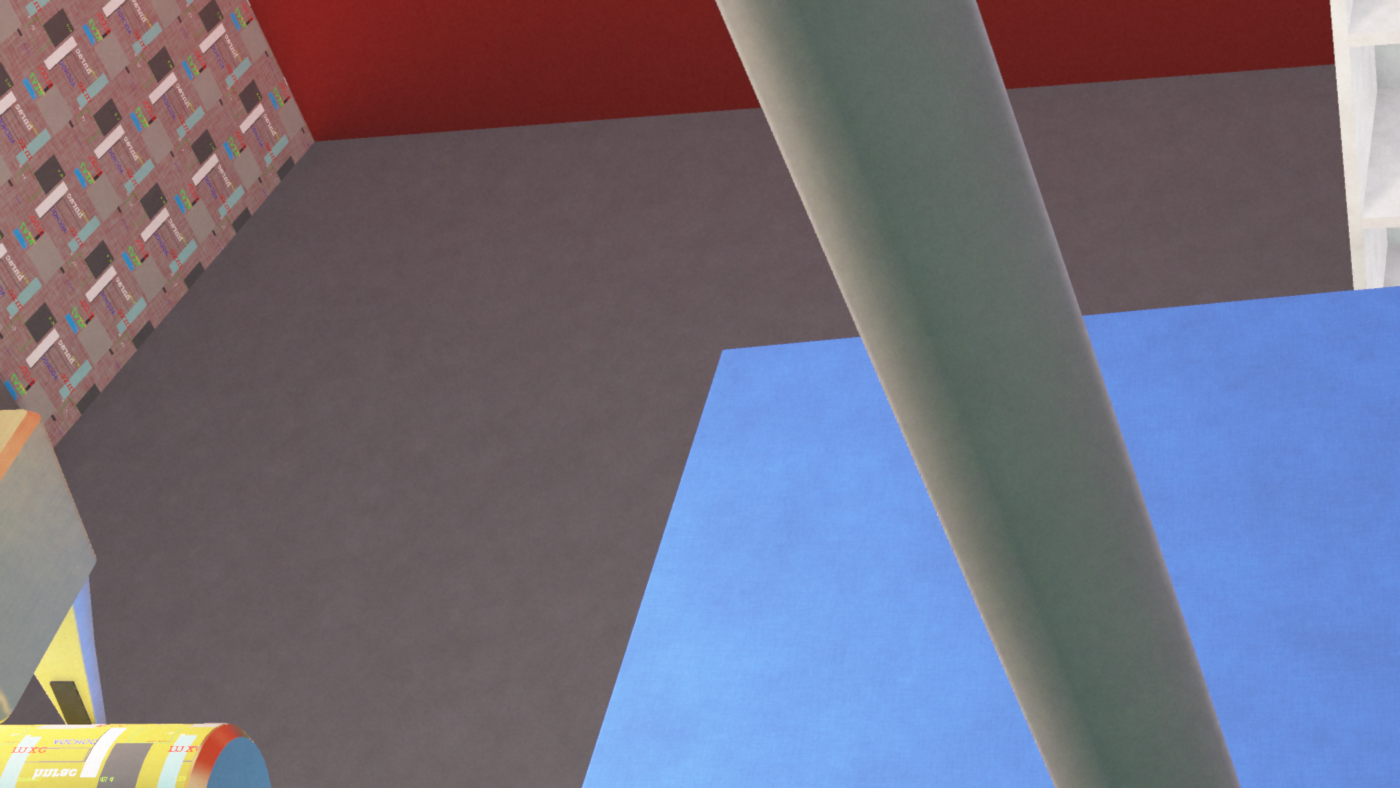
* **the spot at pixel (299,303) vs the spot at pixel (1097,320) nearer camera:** spot at pixel (1097,320)
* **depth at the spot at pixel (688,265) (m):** 2.86
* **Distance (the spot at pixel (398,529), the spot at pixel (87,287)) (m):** 0.87
